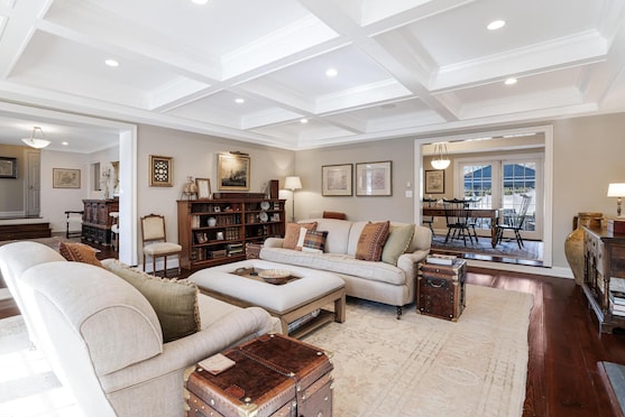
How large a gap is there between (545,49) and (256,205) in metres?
5.10

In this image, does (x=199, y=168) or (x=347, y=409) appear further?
(x=199, y=168)

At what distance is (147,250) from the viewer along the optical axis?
4.45 metres

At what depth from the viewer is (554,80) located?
4098 millimetres

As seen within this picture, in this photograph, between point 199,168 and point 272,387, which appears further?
point 199,168

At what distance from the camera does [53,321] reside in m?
1.12

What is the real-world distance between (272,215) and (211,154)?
1.88 meters

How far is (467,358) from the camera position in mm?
2435

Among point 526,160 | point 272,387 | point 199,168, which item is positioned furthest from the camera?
point 526,160

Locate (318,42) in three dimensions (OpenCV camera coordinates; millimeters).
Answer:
(39, -1363, 2569)

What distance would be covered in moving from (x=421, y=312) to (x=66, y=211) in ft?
32.4

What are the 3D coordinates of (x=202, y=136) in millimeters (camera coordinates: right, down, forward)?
(-2036, -1336, 5688)

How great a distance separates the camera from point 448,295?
3124 millimetres

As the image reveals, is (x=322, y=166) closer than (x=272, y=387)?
No

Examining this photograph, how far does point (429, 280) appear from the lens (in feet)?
10.5

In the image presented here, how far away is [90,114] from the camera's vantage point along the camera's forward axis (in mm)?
4169

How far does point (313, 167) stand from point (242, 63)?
4368 mm

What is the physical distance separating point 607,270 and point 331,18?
10.3 feet

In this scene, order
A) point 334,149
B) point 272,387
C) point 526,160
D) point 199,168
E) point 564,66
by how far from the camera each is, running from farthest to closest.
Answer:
point 526,160 → point 334,149 → point 199,168 → point 564,66 → point 272,387

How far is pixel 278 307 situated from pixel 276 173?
17.0 ft

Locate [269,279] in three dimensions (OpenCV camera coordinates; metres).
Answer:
(-0.39, 0.64, 2.83)

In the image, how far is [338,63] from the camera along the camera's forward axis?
348 centimetres

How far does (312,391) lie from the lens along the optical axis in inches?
51.0
